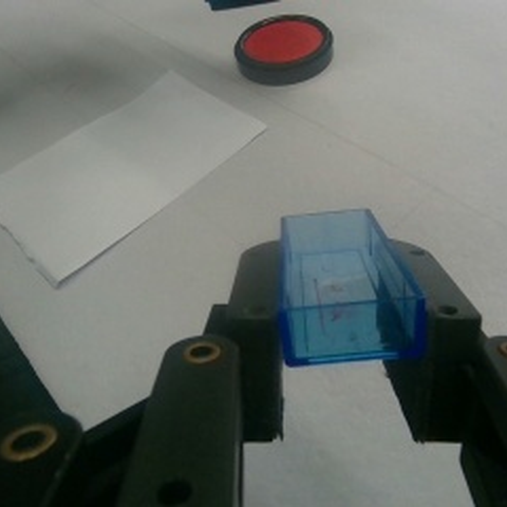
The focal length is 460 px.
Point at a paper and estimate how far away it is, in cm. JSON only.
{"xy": [94, 184], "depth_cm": 27.3}
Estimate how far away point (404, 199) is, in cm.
23.6
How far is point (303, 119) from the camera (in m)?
0.284
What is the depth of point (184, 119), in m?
0.299
